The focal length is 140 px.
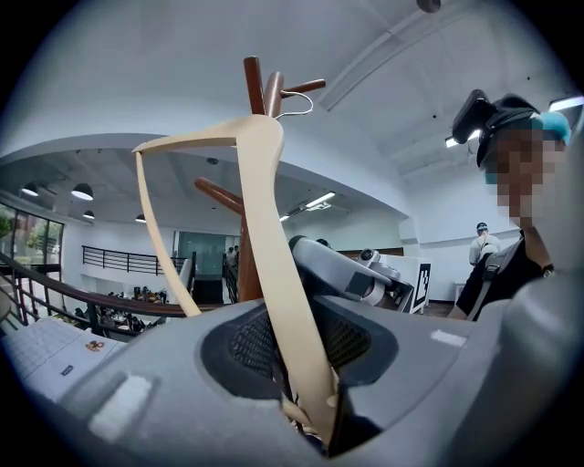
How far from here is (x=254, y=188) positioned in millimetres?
104

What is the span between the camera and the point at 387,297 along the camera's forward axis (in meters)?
0.133

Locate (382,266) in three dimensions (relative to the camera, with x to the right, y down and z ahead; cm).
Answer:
(10.8, 4.4, 14.7)

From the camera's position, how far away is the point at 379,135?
196.8 cm

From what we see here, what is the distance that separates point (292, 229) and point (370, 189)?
4.362 metres

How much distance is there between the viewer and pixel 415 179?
8.517ft

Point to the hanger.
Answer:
(269, 245)

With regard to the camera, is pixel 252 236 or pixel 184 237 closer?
pixel 252 236

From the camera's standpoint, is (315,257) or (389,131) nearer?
(315,257)

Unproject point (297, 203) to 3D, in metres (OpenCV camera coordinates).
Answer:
(0.159, -0.972, 4.888)

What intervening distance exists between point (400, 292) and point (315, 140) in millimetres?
1716

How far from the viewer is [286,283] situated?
0.291 feet

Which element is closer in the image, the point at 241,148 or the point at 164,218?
the point at 241,148

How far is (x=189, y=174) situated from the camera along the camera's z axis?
306.8 cm

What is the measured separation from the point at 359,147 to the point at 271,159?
2.426m

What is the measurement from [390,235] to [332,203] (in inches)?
72.73

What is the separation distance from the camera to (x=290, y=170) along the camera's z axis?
1249 millimetres

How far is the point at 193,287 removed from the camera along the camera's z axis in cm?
412.3
